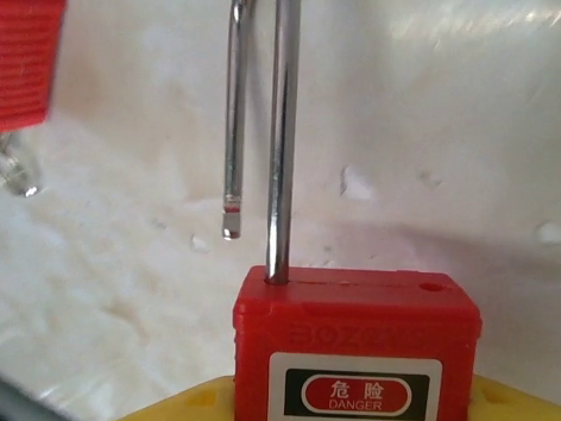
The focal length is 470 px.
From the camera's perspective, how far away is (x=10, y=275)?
0.738ft

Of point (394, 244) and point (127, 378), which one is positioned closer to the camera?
point (394, 244)

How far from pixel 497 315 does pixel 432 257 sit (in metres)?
0.017

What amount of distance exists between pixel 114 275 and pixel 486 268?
12.8cm

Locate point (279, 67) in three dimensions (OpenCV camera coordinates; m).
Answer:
(0.000, -0.025, 0.081)

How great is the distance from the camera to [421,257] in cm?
9.2

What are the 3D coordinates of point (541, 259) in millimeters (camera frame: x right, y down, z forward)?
(46, 9, 78)

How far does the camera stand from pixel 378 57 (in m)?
0.084

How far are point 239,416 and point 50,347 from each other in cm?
18.8

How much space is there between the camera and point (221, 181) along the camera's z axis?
0.119m

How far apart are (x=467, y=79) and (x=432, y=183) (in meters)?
0.020

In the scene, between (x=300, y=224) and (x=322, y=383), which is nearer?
(x=322, y=383)

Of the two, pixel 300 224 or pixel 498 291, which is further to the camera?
pixel 300 224

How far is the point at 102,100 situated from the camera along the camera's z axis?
136 mm

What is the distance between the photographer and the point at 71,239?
177 millimetres

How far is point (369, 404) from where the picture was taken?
7.2 cm

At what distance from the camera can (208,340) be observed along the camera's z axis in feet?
0.484
